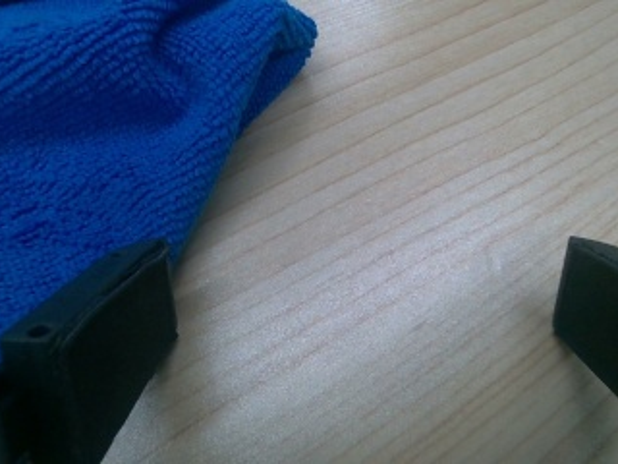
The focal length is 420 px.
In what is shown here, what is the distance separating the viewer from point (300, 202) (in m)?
0.114

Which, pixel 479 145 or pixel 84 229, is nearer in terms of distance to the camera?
pixel 84 229

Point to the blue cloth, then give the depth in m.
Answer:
(56, 145), 0.098 m

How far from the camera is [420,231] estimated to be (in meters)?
0.109

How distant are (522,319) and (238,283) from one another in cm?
6.9

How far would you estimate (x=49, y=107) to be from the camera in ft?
0.309

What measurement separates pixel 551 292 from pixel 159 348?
0.091 metres

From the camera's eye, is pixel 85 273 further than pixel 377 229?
No

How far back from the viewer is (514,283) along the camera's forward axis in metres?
0.102

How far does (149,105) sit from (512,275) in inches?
3.82

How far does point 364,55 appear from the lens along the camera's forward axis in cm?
13.9

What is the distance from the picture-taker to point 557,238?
0.107 meters

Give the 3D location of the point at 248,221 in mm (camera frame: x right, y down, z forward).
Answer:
(-16, -3, 112)

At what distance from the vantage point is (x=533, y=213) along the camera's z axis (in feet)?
0.363

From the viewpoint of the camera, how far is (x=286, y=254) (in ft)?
0.352

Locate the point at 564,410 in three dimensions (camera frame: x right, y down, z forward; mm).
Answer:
(56, 39, 89)

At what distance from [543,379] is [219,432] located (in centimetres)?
7.2
